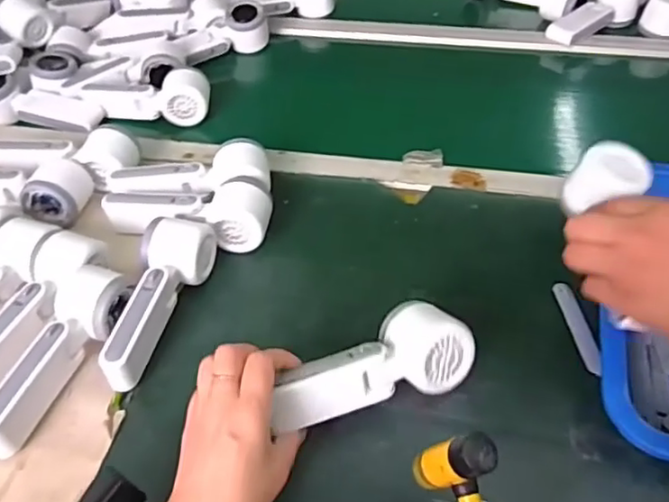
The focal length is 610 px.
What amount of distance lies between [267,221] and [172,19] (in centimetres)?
45.2

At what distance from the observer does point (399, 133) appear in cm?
104.3

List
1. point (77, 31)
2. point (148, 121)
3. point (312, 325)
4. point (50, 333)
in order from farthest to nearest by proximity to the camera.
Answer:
point (77, 31), point (148, 121), point (312, 325), point (50, 333)

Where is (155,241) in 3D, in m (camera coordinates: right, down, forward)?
(-0.162, -0.008, 0.550)

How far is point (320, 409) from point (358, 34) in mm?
729

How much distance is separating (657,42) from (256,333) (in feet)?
2.50

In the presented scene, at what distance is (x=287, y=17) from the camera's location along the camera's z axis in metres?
0.98

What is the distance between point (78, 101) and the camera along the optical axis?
30.73 inches

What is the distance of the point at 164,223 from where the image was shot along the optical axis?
554mm

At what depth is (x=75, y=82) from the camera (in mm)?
791

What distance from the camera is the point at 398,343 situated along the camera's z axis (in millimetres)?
469

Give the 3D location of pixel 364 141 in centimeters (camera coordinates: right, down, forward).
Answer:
(5.0, -18.4, 103.7)

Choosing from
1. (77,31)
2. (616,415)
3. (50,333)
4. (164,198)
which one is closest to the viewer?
(616,415)

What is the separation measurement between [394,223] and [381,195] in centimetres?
4.8

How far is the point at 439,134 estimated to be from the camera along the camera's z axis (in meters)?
1.05

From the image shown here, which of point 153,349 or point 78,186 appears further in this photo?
point 78,186

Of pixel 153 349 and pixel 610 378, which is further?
pixel 153 349

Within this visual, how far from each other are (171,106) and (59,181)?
0.617 feet

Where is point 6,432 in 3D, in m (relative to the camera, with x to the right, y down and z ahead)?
(-0.240, 0.133, 0.443)

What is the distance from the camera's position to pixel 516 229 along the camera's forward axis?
23.92 inches

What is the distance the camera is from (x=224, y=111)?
918 mm

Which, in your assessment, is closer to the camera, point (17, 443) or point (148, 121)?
point (17, 443)

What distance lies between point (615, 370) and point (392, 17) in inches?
33.20
